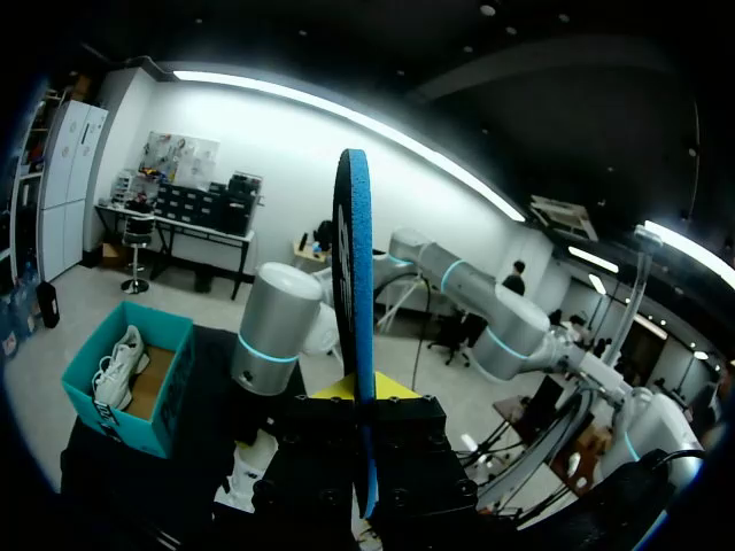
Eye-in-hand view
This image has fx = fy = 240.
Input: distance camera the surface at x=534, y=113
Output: ~1.75 meters
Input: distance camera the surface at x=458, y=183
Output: ~3.54 meters
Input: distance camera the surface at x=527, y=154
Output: ~2.73 meters
